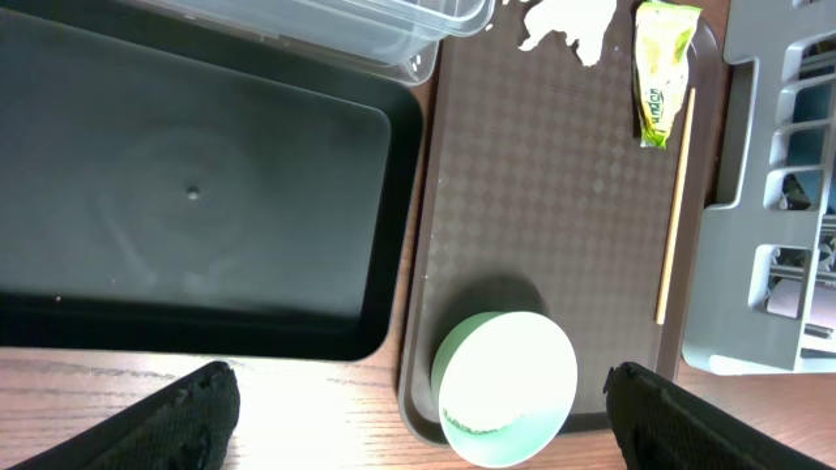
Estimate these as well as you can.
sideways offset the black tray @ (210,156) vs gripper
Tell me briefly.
Taken left-right from the claw, the black tray @ (210,156) is located 13.6 centimetres left.
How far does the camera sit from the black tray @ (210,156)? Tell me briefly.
The black tray @ (210,156) is at a depth of 27.4 centimetres.
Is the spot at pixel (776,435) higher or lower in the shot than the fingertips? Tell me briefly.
In the shot, the spot at pixel (776,435) appears lower than the fingertips.
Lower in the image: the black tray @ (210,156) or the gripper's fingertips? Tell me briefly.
In the image, the gripper's fingertips appear lower than the black tray @ (210,156).
